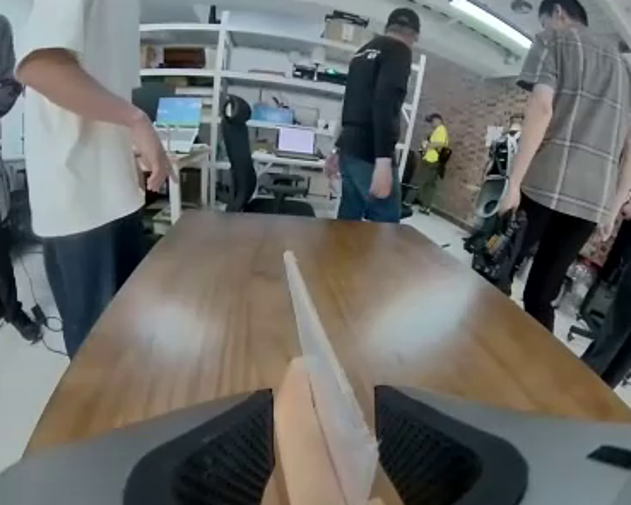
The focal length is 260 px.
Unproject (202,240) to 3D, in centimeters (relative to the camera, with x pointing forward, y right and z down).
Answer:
(44.4, -20.2, -2.2)

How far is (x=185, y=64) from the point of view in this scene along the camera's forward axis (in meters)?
2.359

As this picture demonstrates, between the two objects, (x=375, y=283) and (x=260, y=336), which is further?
(x=375, y=283)

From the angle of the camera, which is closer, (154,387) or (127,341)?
(154,387)

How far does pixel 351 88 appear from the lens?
1.176 m

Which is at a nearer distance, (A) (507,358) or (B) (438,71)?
(A) (507,358)

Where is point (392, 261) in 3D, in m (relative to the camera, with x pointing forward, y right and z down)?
(0.480, 0.147, 0.016)

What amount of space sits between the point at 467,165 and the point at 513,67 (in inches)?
68.89

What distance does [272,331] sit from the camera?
26.8cm

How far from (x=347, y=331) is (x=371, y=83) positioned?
1211 mm

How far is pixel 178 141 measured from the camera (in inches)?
61.85

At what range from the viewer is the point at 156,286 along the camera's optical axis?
300 millimetres

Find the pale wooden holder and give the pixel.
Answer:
(334,487)

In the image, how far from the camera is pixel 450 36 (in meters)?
2.676

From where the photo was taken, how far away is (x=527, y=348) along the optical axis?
27.7 centimetres

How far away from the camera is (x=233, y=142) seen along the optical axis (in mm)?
1389

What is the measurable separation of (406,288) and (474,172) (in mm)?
4337

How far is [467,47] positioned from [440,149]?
182.7 centimetres
